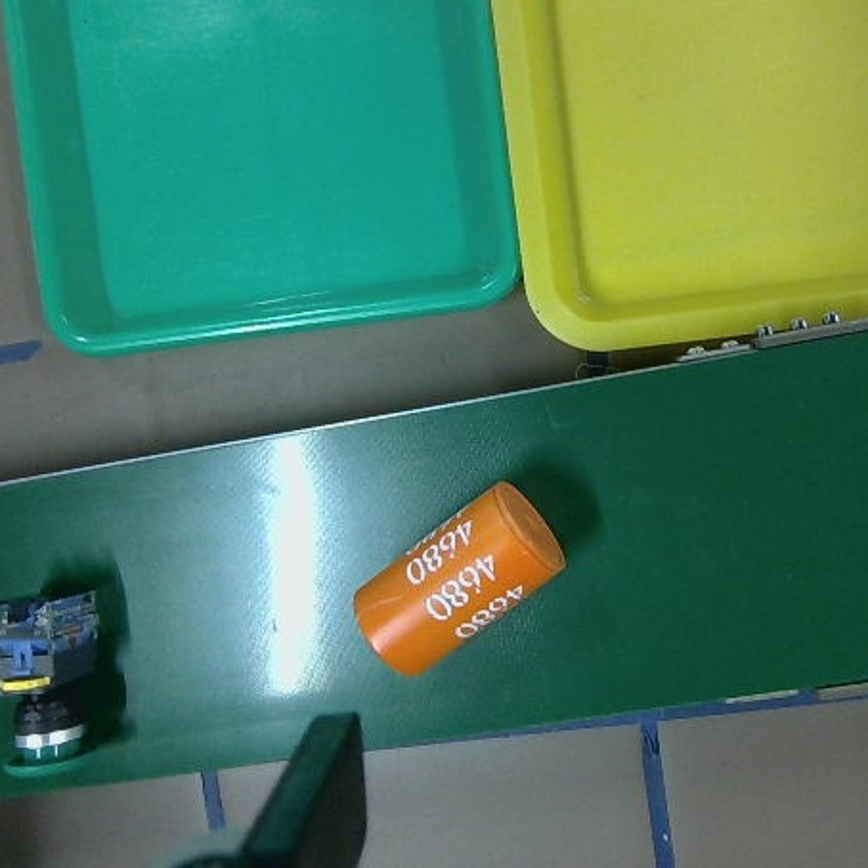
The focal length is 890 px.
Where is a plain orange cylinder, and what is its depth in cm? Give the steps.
Pixel: (492, 553)
Edges: (372, 645), (542, 518)
Size in the image = sqrt((542 - 372)^2 + (645 - 518)^2) = 212 px
True size ≈ 9.1 cm
Depth = focal length * true size / size in the image = 890 * 9.1 / 212 = 38.2 cm
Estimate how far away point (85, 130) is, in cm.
47.3
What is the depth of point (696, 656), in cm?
39.3
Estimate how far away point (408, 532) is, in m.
0.403
